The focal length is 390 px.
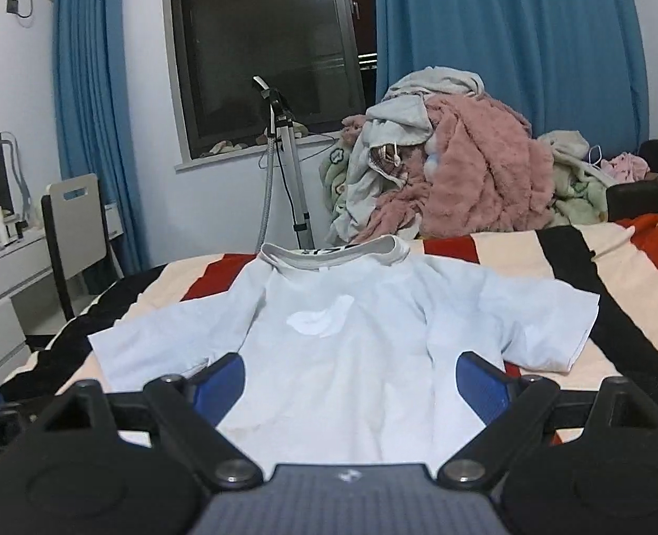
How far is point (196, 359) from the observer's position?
456 mm

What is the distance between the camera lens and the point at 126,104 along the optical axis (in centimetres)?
170.9

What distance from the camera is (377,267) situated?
623 mm

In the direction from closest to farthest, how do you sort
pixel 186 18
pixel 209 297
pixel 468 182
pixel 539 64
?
pixel 209 297 → pixel 468 182 → pixel 539 64 → pixel 186 18

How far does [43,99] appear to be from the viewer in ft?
5.019

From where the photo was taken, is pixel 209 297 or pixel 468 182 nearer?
pixel 209 297

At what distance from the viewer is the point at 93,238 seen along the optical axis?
136.2cm

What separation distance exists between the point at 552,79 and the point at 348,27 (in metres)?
1.003

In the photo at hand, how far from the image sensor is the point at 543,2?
130.7cm

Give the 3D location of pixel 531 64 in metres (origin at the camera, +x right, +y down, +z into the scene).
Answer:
(0.910, -0.928, 1.432)

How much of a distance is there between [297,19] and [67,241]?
1.446 m

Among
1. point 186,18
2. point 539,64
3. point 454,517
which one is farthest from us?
point 186,18

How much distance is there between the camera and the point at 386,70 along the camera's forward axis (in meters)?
1.522

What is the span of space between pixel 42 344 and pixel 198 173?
43.20 inches

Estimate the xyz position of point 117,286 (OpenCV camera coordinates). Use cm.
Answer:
(-42.0, 3.8, 69.5)

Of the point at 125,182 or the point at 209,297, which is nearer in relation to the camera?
the point at 209,297

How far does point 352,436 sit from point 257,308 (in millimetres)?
305

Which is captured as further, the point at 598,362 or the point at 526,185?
the point at 526,185

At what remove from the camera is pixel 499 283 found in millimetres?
512

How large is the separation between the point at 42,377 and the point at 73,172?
1757mm

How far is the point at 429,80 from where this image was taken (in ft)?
4.264

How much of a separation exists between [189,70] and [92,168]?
713 millimetres

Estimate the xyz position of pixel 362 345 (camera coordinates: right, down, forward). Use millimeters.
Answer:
(37, 86, 427)
